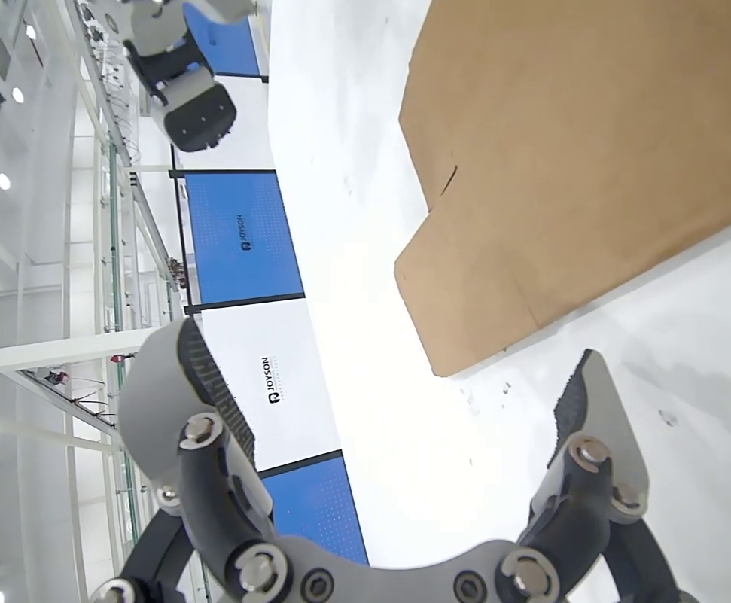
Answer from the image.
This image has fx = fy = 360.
1. Farther one, the point at 327,217 or the point at 358,77?
The point at 327,217.
2. From where this photo was taken, how far away is the carton at 601,120?
Roughly 109 mm.
3. Distance from camera to the point at 458,15: does it exceed 100 mm? (yes/no)
Yes.
4. Is the point at 13,285 more than 2200 mm from where the picture was taken? (yes/no)
Yes.
5. What is the distance between the camera and the point at 274,387?
Roughly 2722 mm.
6. The point at 237,248 — depth?
Roughly 3272 mm.
